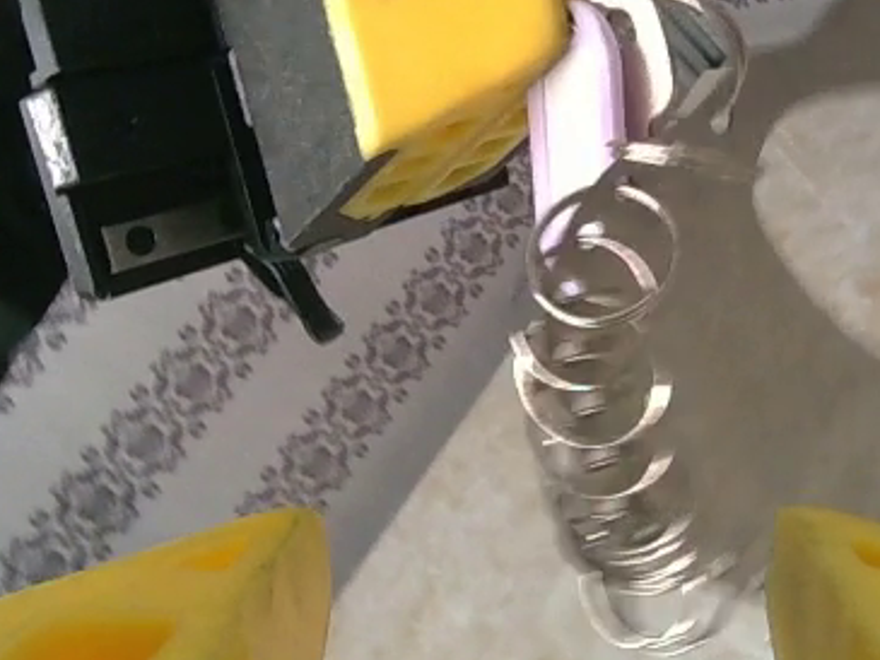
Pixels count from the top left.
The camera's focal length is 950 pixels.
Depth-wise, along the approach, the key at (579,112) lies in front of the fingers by 3 inches.
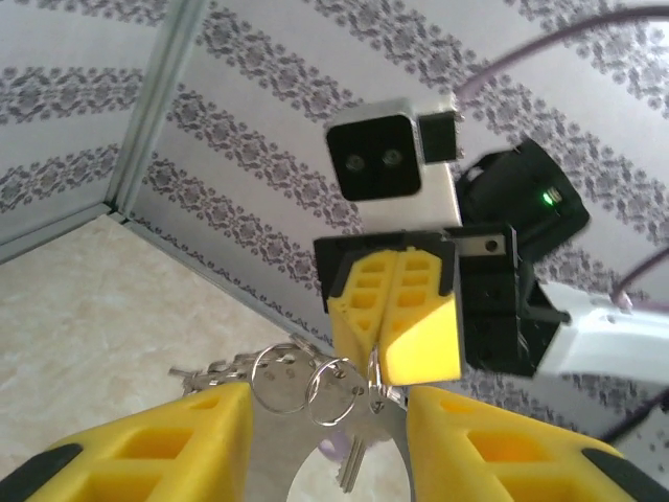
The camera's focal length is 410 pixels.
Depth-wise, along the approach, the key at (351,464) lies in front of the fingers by 1 inch.
